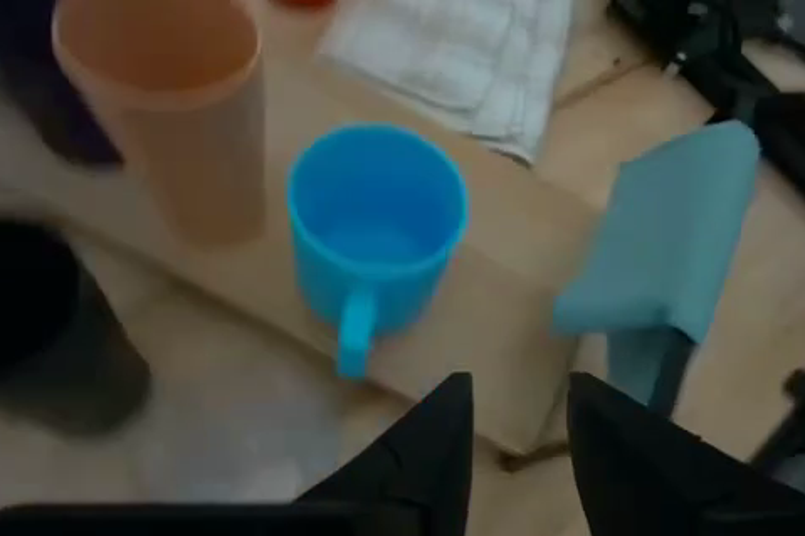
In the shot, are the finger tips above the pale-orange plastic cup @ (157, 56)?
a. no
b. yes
a. no
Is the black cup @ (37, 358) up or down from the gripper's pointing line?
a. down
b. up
a. down
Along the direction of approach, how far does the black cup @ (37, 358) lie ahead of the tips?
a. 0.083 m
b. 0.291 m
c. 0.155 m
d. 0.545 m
a. 0.083 m
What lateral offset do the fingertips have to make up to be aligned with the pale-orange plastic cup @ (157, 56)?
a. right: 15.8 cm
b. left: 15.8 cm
b. left: 15.8 cm
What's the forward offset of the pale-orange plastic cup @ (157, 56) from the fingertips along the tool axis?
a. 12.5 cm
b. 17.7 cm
b. 17.7 cm
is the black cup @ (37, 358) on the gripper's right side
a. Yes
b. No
b. No
